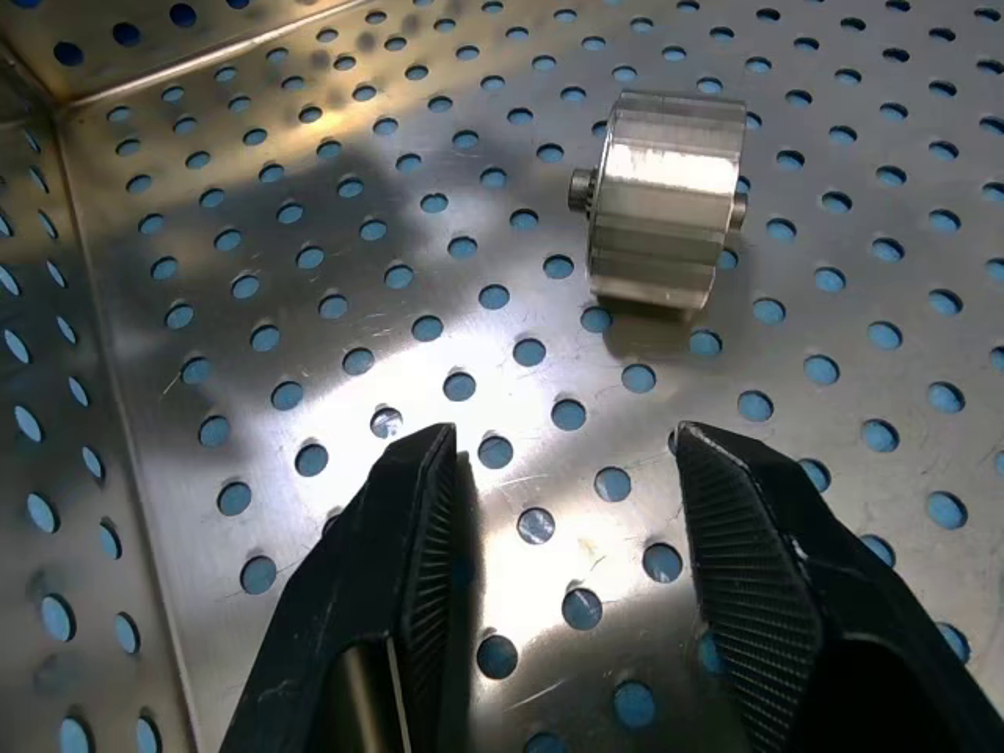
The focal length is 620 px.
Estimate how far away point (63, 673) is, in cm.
9.4
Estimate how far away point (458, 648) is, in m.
0.096
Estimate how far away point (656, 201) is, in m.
0.106
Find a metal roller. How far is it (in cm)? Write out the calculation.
Position in the image: (661, 203)
Edge pixels: (647, 302), (666, 94)
Span in the image = sqrt((666 - 647)^2 + (302 - 94)^2) = 209 px
True span: about 3.8 cm
Distance = focal length * true span / span in the image = 620 * 3.8 / 209 = 11.3 cm
